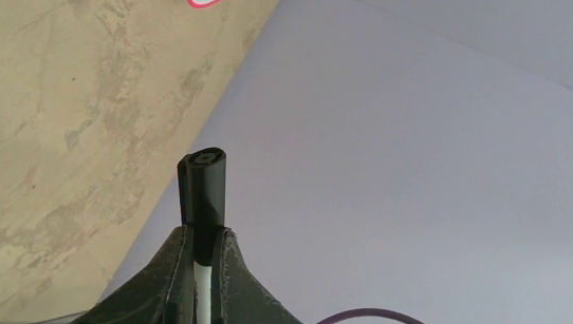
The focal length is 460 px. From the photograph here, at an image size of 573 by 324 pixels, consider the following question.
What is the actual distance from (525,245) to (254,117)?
1.638 feet

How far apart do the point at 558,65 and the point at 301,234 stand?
502 millimetres

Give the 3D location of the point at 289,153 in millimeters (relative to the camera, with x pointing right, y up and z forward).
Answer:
(2, 15, 826)

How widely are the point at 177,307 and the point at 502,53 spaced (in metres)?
0.873

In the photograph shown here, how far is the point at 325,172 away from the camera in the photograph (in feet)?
2.682

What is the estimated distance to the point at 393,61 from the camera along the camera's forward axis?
85.9 cm

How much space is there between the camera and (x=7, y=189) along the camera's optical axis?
1.302ft

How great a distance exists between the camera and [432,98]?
84.1 centimetres

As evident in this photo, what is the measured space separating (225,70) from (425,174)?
0.389m

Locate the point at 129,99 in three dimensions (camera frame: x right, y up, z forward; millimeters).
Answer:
(-190, 75, 530)

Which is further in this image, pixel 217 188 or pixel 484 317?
pixel 484 317

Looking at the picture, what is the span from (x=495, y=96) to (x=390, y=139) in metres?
0.196

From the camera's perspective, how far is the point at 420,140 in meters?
0.825

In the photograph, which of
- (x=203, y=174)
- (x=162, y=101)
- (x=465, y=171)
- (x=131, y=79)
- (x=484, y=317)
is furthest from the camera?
(x=465, y=171)

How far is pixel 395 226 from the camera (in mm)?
795

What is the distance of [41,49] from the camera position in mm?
354

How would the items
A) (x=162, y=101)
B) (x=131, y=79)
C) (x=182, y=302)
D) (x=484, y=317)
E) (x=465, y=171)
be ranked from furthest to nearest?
(x=465, y=171) → (x=484, y=317) → (x=162, y=101) → (x=131, y=79) → (x=182, y=302)

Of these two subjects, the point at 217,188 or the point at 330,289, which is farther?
the point at 330,289

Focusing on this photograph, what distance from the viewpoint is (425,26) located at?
2.830 feet

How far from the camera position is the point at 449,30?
2.757ft

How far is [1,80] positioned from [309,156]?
1.845 ft

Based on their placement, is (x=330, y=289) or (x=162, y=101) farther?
(x=330, y=289)

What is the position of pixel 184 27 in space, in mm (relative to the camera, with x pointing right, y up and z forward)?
(-131, 172, 569)
